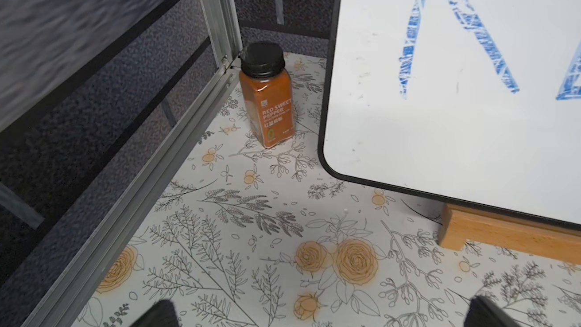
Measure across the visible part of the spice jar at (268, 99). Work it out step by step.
Physical size ~ 10.8 cm
Edge pixels: (256, 42), (278, 142)
Apparent size = sqrt((278 - 256)**2 + (142 - 42)**2) = 102 px
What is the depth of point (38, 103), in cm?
25.5
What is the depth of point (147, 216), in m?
0.297
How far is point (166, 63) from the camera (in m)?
0.402
